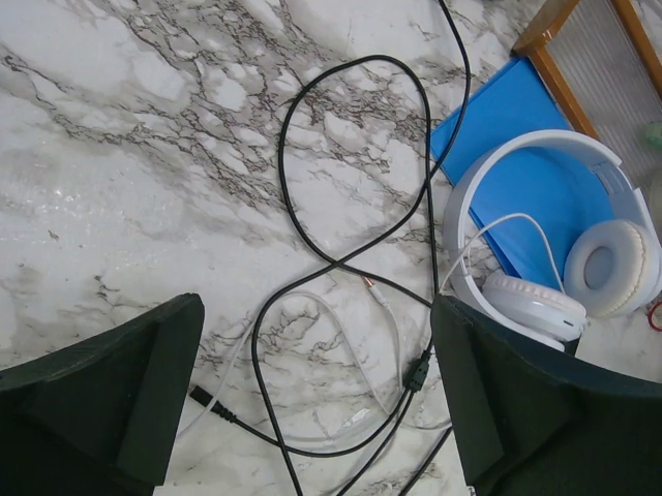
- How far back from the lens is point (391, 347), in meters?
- 0.334 meters
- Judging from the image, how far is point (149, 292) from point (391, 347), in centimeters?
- 18.9 centimeters
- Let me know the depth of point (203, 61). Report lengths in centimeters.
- 26.9 centimeters
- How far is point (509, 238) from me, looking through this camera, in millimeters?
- 385 millimeters
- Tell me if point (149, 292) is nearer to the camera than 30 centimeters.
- yes
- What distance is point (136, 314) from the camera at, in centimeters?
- 24.8 centimeters
